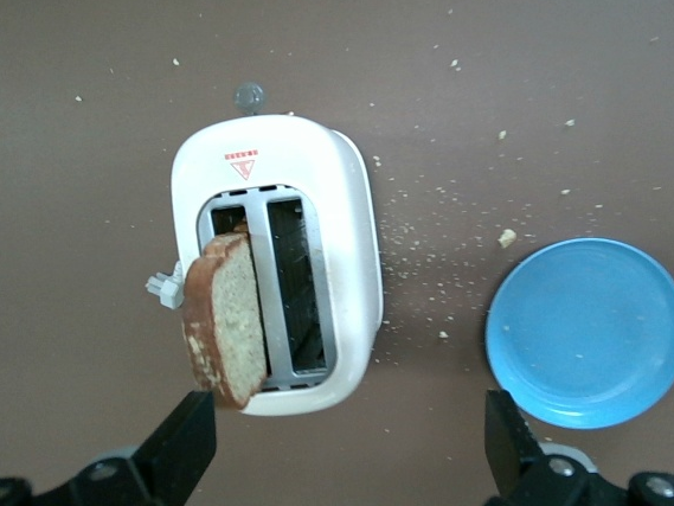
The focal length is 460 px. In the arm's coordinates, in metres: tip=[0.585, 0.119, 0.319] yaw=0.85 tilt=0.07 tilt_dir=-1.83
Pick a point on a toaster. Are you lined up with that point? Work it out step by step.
Toaster: pixel (283, 173)
Spot straight below the gripper: (390, 248)
Gap right in the picture: about -0.066 m
Gap up in the picture: about 0.081 m
Picture right, in the arm's axes = (cos(yaw), sin(yaw)) = (cos(0.85), sin(0.85)) = (0.660, 0.751)
Picture up, in the arm's axes = (-sin(yaw), cos(yaw)) = (-0.751, 0.660)
Move = gap right * picture right + gap up * picture up = -0.066 * (0.660, 0.751) + 0.081 * (-0.751, 0.660) = (-0.104, 0.004) m
Target = tip + move = (0.585, 0.119) + (-0.104, 0.004) = (0.481, 0.123) m
Distance to move = sqrt((-0.104)^2 + 0.004^2) = 0.104 m
Lined up (within 0.02 m)? 0.104 >= 0.02, so no
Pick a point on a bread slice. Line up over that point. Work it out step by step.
Bread slice: pixel (223, 328)
Spot straight below the gripper: (390, 248)
Gap right in the picture: about -0.092 m
Gap up in the picture: about -0.012 m
Picture right, in the arm's axes = (cos(yaw), sin(yaw)) = (cos(0.85), sin(0.85)) = (0.660, 0.751)
Picture up, in the arm's axes = (-sin(yaw), cos(yaw)) = (-0.751, 0.660)
Move = gap right * picture right + gap up * picture up = -0.092 * (0.660, 0.751) + (-0.012) * (-0.751, 0.660) = (-0.052, -0.077) m
Target = tip + move = (0.585, 0.119) + (-0.052, -0.077) = (0.533, 0.042) m
Distance to move = sqrt((-0.052)^2 + (-0.077)^2) = 0.093 m
Already lined up (within 0.02 m)? 0.093 >= 0.02, so no
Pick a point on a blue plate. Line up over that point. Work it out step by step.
Blue plate: pixel (588, 333)
Spot straight below the gripper: (390, 248)
Gap right in the picture: about 0.205 m
Gap up in the picture: about -0.092 m
Picture right, in the arm's axes = (cos(yaw), sin(yaw)) = (cos(0.85), sin(0.85)) = (0.660, 0.751)
Picture up, in the arm's axes = (-sin(yaw), cos(yaw)) = (-0.751, 0.660)
Move = gap right * picture right + gap up * picture up = 0.205 * (0.660, 0.751) + (-0.092) * (-0.751, 0.660) = (0.204, 0.093) m
Target = tip + move = (0.585, 0.119) + (0.204, 0.093) = (0.789, 0.212) m
Distance to move = sqrt(0.204^2 + 0.093^2) = 0.224 m
Already lined up (within 0.02 m)? 0.224 >= 0.02, so no
